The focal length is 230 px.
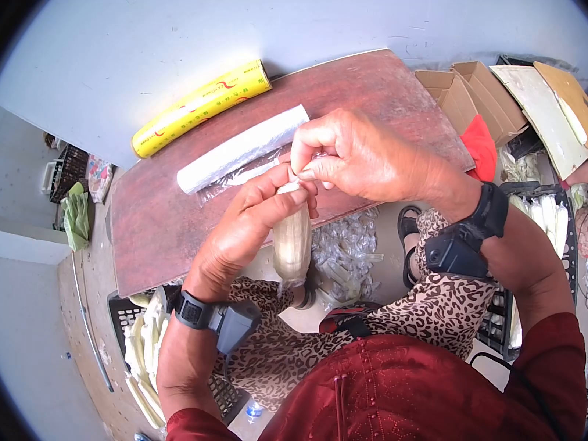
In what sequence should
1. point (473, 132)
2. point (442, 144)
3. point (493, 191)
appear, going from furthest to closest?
point (473, 132) → point (442, 144) → point (493, 191)

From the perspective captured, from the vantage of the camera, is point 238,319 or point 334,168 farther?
point 238,319

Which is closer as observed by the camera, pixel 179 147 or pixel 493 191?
pixel 493 191

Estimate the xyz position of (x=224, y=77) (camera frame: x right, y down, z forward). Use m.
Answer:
(-0.166, -0.331, 0.430)

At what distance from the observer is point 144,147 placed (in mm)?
493

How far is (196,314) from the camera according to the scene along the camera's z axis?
7.99 inches

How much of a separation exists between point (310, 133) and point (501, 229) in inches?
6.76

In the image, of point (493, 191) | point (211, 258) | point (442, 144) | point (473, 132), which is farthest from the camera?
point (473, 132)

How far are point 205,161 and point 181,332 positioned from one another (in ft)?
1.086

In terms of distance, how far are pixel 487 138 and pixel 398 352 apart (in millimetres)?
513

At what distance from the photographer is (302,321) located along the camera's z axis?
2.124ft

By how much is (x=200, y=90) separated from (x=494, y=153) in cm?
71.2

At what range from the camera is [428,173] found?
0.454 ft

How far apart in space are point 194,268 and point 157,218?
402 mm

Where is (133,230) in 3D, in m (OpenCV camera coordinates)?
(-0.466, 0.024, 0.531)

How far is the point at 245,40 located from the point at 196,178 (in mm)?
354

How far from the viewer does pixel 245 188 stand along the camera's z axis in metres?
0.211

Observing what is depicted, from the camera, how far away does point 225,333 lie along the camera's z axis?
0.709ft

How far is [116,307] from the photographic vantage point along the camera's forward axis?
22.44 inches

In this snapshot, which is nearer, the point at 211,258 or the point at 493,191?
the point at 493,191

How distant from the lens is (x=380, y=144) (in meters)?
0.141

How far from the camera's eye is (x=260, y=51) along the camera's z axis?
446mm

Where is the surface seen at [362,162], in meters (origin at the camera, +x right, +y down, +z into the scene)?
(0.047, -0.040, 0.149)
